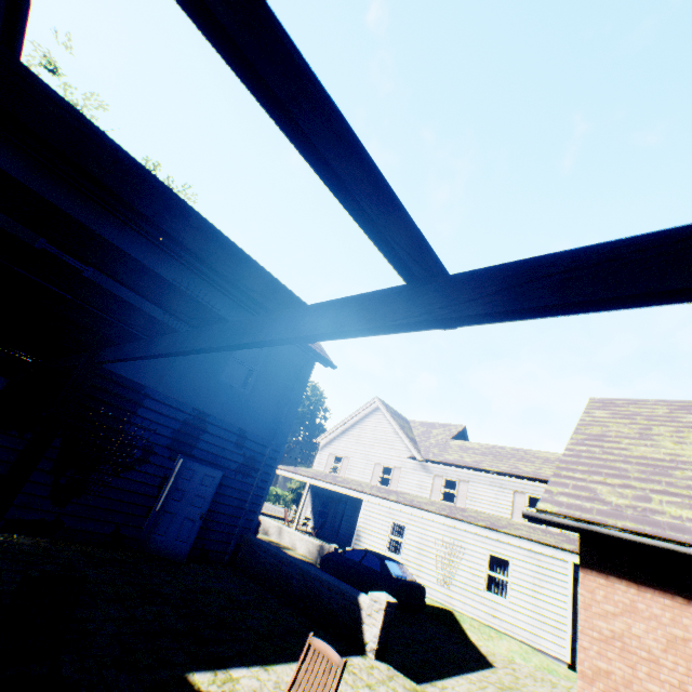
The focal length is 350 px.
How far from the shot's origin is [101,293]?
98.5 inches

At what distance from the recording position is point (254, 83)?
2.39ft

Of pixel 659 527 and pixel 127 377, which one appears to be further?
pixel 127 377

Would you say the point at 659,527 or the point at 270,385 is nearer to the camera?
the point at 659,527

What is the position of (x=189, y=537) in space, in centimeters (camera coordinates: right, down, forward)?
(-389, 478, 862)

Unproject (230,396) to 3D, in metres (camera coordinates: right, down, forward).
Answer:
(-3.41, 1.49, 10.25)

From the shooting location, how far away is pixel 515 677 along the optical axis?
979 centimetres

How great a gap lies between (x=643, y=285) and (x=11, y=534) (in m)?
9.95

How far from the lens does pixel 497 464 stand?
21594mm

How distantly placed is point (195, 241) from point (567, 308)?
132 cm

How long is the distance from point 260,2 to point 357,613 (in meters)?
9.05

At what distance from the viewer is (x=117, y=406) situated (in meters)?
8.11

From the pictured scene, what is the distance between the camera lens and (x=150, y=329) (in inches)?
108

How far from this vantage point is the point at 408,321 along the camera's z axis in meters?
1.07

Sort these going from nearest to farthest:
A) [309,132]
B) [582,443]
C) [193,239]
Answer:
[309,132] → [193,239] → [582,443]

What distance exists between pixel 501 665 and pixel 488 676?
2.04m

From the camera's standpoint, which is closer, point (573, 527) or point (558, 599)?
point (573, 527)

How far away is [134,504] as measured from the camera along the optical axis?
27.0 feet

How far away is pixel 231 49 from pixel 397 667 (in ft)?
35.8

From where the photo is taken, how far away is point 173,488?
349 inches

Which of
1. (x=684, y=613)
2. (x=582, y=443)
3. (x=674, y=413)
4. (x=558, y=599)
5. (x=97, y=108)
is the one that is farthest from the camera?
(x=97, y=108)

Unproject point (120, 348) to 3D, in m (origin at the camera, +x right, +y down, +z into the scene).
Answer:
(-2.09, 0.03, 3.21)

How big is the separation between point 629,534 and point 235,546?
942 centimetres
